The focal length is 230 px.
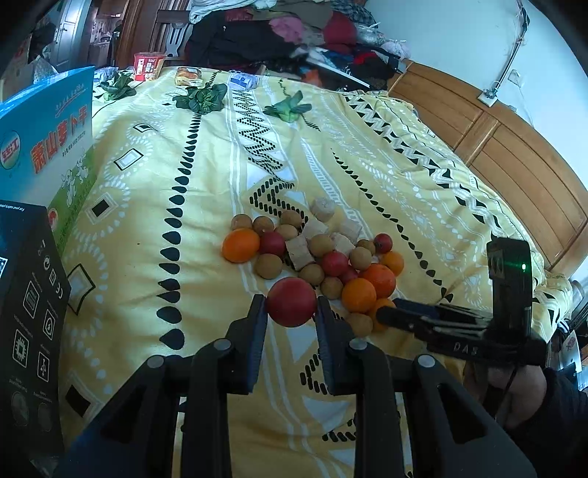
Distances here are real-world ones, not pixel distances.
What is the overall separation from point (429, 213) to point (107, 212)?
1.798ft

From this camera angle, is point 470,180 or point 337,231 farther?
point 470,180

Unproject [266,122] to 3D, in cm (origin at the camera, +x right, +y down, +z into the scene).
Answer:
(-6.3, -29.0, 48.1)

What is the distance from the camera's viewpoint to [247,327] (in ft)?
0.295

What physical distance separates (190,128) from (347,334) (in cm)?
40.0

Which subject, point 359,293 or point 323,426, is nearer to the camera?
point 323,426

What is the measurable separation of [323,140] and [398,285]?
386 millimetres

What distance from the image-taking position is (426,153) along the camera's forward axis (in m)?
0.613

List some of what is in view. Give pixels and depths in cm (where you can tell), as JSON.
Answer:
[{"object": "yellow patterned bedspread", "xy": [183, 257], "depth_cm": 18.8}, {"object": "red cup", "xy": [146, 65]}, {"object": "black box", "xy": [29, 294]}, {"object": "red fruit", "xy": [291, 300], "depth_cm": 10.5}]

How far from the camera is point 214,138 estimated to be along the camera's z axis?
319 mm

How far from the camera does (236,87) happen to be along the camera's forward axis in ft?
2.218

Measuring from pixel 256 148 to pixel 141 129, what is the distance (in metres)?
0.213

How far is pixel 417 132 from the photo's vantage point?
2.418ft

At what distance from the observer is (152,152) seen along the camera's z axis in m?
0.245

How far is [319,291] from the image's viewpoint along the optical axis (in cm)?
22.6

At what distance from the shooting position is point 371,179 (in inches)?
17.22

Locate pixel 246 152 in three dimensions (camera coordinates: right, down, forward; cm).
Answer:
(-7.2, -14.2, 32.2)

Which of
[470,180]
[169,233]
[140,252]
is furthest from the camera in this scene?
[470,180]
